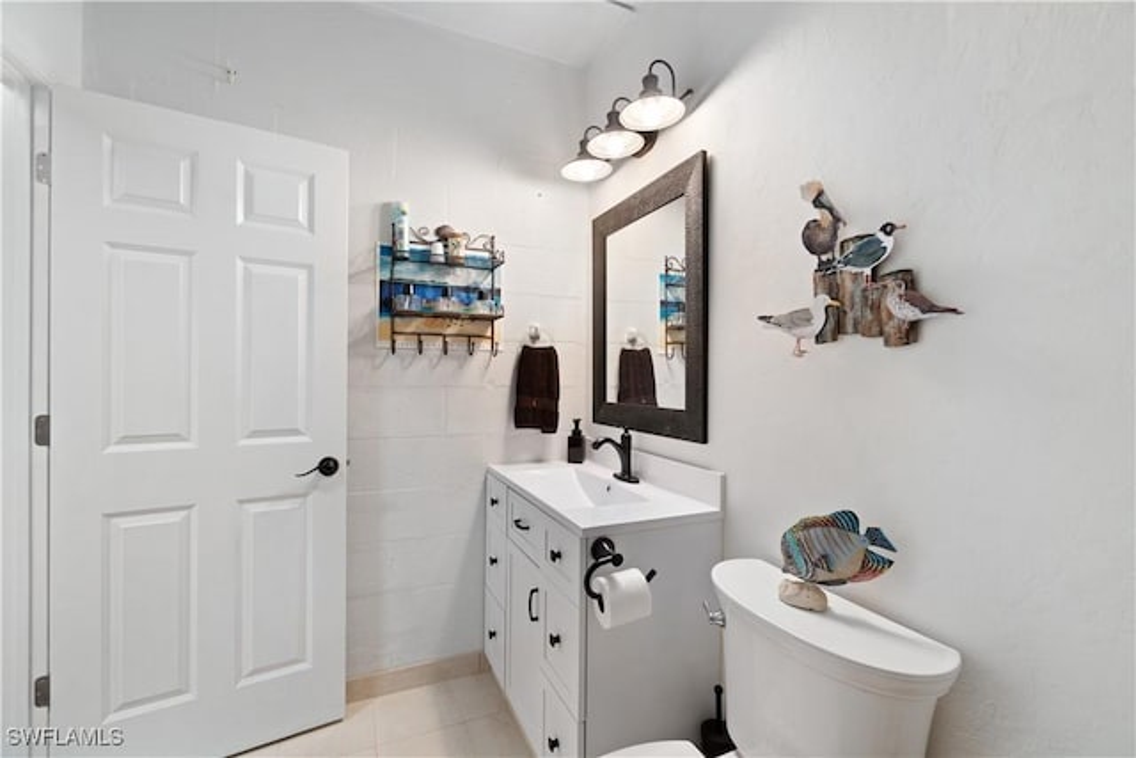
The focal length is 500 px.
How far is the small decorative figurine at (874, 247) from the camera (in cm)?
105.8
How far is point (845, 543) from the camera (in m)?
0.99
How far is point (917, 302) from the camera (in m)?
0.97
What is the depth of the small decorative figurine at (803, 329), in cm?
118.9
